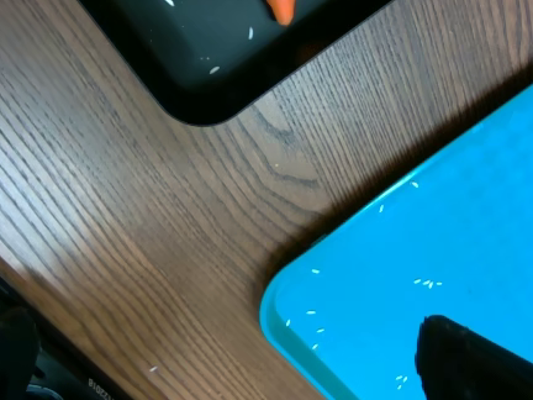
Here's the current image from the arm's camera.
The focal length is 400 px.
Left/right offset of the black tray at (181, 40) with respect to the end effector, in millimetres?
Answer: 24 left
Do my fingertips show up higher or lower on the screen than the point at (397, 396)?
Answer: higher
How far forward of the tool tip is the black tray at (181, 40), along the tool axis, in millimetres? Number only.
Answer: 152
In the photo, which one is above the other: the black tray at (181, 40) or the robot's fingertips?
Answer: the black tray at (181, 40)
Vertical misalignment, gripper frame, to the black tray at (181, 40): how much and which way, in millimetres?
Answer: 50 up
